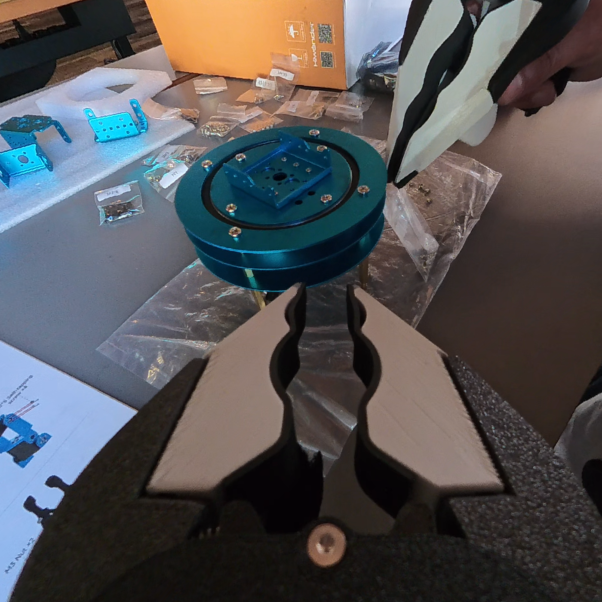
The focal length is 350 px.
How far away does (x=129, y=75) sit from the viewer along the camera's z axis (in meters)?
0.514

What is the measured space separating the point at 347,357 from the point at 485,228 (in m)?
0.156

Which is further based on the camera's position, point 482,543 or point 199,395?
point 199,395

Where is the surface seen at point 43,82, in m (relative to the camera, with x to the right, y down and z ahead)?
(-1.096, -0.936, 1.671)

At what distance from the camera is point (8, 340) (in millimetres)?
256

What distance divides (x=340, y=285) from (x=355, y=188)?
7.4 centimetres

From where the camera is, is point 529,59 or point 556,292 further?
point 556,292

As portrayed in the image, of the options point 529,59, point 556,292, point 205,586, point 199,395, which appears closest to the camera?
point 205,586

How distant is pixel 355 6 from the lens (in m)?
0.396

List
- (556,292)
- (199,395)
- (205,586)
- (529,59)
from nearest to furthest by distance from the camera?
(205,586) < (199,395) < (529,59) < (556,292)

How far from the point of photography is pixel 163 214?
12.87 inches

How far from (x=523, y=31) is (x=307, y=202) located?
133 mm

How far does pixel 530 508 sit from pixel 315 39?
48.8 centimetres

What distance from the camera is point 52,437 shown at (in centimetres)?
20.5

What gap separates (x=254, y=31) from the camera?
1.460 feet

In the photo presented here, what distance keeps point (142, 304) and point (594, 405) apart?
0.314 meters

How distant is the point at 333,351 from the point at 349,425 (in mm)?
47

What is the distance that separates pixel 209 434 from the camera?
7.3 cm

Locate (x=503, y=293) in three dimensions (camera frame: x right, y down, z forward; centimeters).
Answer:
(13.7, -0.4, 22.0)

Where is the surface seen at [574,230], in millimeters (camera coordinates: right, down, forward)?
(208, -53, 247)

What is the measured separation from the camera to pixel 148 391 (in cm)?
21.4

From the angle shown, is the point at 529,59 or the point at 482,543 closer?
the point at 482,543

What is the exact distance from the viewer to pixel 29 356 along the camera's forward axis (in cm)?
24.4
